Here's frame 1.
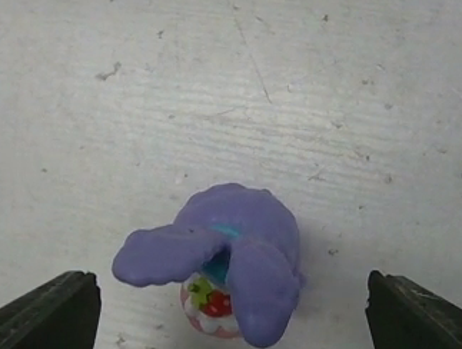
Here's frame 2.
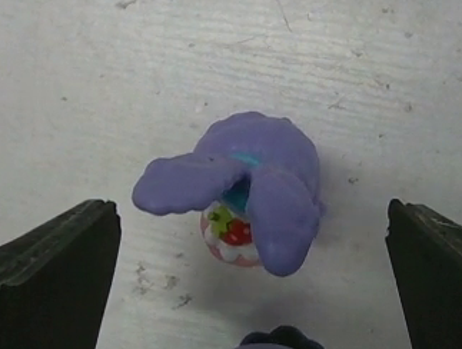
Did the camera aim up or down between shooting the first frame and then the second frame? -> down
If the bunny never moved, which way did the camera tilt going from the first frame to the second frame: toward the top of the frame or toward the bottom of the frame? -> toward the bottom of the frame
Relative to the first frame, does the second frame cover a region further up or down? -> down
